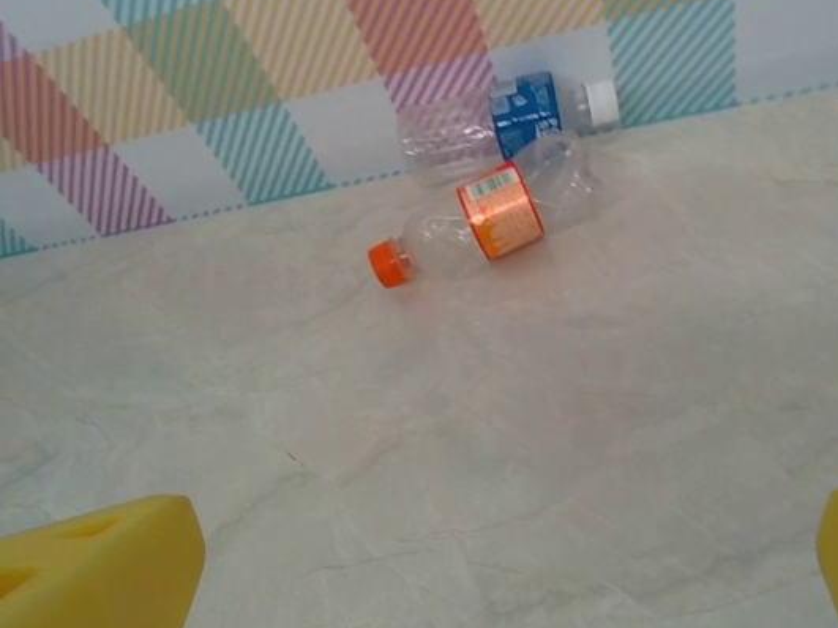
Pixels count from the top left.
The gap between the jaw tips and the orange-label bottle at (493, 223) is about 29.9 cm.
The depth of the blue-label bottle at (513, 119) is 43.6 cm.
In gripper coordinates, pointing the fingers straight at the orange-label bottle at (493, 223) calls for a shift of 0.6 cm left and 5.9 cm down.
